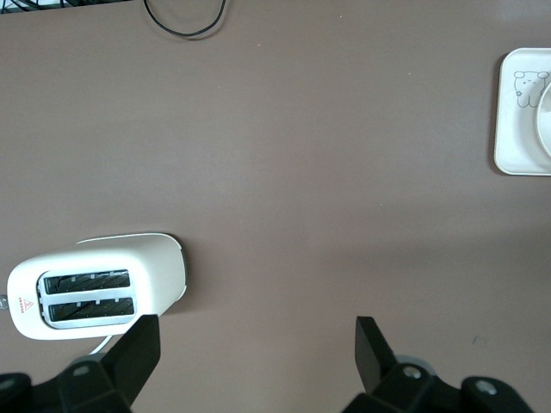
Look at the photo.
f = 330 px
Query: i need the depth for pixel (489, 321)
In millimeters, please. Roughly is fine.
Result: About 620 millimeters from the camera.
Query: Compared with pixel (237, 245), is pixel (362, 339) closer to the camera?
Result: Yes
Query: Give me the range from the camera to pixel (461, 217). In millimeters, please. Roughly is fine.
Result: Approximately 611 millimeters.
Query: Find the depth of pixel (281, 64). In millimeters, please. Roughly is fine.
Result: Close to 606 millimeters.
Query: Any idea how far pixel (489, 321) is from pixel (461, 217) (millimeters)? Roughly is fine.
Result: Around 204 millimeters.
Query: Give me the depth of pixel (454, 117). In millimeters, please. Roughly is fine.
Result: It's 601 millimeters away.
